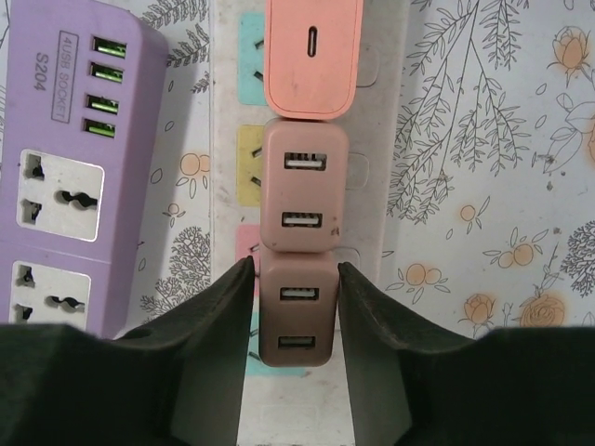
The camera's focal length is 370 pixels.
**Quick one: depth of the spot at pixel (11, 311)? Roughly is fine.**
The spot at pixel (11, 311) is at a depth of 16 cm.

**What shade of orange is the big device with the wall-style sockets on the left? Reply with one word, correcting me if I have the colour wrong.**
Purple

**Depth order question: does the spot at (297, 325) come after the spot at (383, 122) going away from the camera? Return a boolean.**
false

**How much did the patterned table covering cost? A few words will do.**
Can't tell from the photo

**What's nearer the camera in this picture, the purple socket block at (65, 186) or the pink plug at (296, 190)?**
Between the purple socket block at (65, 186) and the pink plug at (296, 190), the one more in the foreground is the pink plug.

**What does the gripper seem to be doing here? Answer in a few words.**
Picking up or placing a pink block

